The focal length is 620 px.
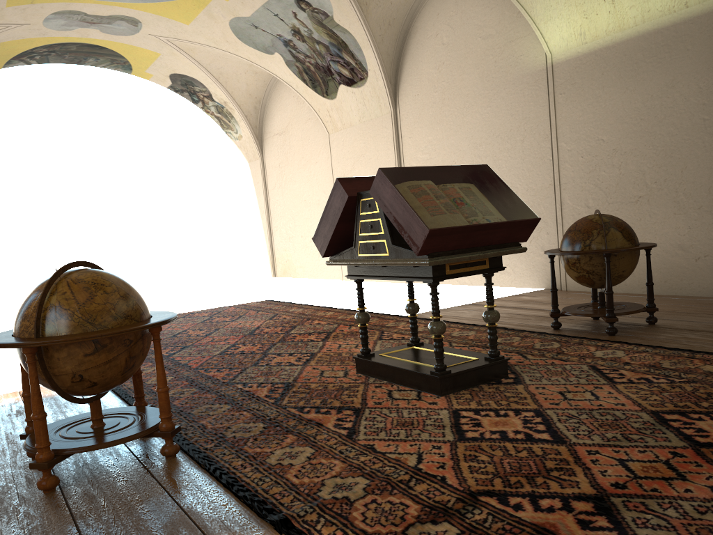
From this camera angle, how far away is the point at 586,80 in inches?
408

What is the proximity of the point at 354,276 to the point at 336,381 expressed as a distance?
1.03m

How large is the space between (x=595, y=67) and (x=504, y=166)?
2.62 m

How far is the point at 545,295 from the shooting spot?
10.8 metres

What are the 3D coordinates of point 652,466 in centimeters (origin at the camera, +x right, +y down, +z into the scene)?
(165, 104, 344)

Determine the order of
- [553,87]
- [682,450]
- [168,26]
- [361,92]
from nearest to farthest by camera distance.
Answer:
[682,450] → [553,87] → [361,92] → [168,26]

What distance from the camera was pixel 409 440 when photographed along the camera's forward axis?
4.20 metres

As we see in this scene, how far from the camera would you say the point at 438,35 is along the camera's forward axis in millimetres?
13380

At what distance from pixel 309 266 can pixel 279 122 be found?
4.85m

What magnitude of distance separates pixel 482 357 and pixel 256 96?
1689cm

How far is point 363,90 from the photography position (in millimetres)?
15374

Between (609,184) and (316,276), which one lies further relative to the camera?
(316,276)

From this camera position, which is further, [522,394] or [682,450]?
[522,394]

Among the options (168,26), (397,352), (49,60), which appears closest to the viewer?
(397,352)

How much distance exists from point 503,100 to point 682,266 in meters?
4.73

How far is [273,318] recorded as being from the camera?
10.9 metres

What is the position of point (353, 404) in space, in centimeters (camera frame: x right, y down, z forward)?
(-3, 104, 517)

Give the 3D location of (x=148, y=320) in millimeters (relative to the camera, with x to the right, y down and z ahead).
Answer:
(-1467, 284, 4356)

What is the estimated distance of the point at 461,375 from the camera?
5276 mm

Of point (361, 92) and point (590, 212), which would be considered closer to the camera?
point (590, 212)

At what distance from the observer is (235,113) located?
20803 millimetres

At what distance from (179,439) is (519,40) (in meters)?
9.95

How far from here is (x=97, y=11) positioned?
1557 cm
